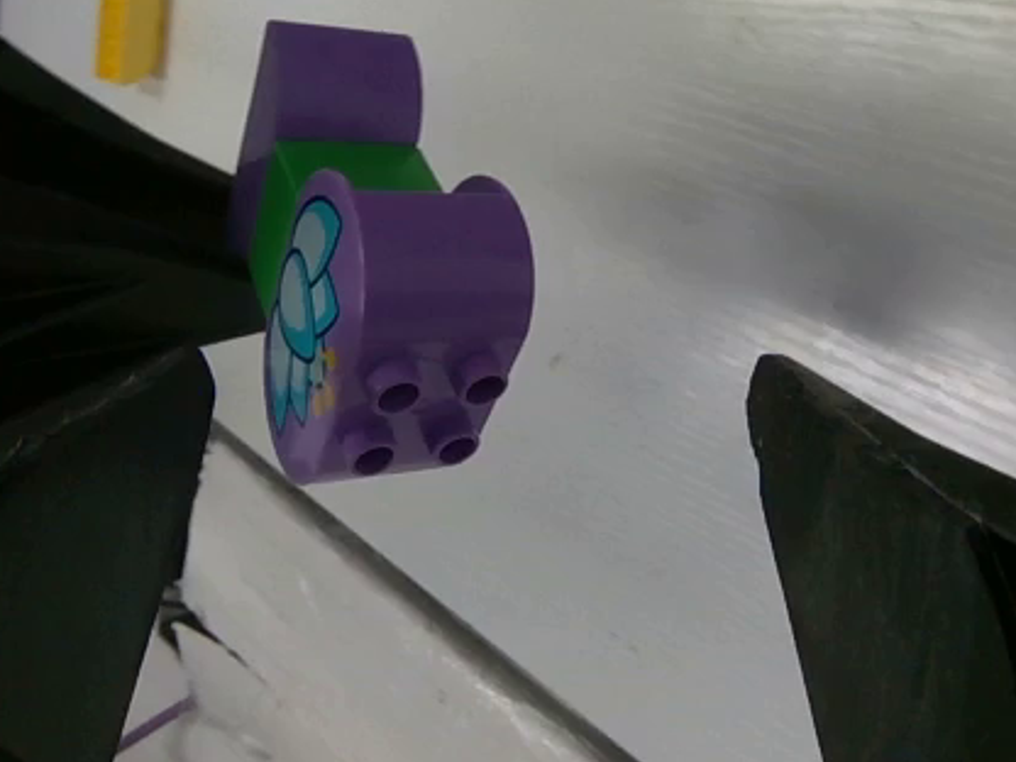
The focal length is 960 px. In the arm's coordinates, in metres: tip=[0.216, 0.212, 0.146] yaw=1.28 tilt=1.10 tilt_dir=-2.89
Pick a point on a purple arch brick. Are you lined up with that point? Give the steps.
Purple arch brick: at (428, 269)
Spot straight below the gripper: (870, 327)
Offset right in the picture ≈ -0.008 m
Offset up in the picture ≈ 0.016 m
Picture right, in the arm's axes = (cos(yaw), sin(yaw)) = (cos(1.28), sin(1.28)) = (0.287, 0.958)
Picture up, in the arm's axes = (-sin(yaw), cos(yaw)) = (-0.958, 0.287)
Move = offset right × picture right + offset up × picture up = -0.008 × (0.287, 0.958) + 0.016 × (-0.958, 0.287) = (-0.018, -0.003) m
Goal = tip + move = (0.216, 0.212) + (-0.018, -0.003) = (0.198, 0.209) m
Length of the move = √((-0.018)² + (-0.003)²) = 0.018 m
Lined up (within 0.02 m)? 0.018 < 0.02, so yes
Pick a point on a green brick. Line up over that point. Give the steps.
Green brick: at (374, 167)
Spot straight below the gripper: (870, 327)
Offset right in the picture ≈ -0.043 m
Offset up in the picture ≈ 0.035 m
Picture right, in the arm's axes = (cos(yaw), sin(yaw)) = (cos(1.28), sin(1.28)) = (0.287, 0.958)
Picture up, in the arm's axes = (-sin(yaw), cos(yaw)) = (-0.958, 0.287)
Move = offset right × picture right + offset up × picture up = -0.043 × (0.287, 0.958) + 0.035 × (-0.958, 0.287) = (-0.046, -0.031) m
Goal = tip + move = (0.216, 0.212) + (-0.046, -0.031) = (0.170, 0.181) m
Length of the move = √((-0.046)² + (-0.031)²) = 0.055 m
Lined up before moving (within 0.02 m)? 0.055 ≥ 0.02, so no
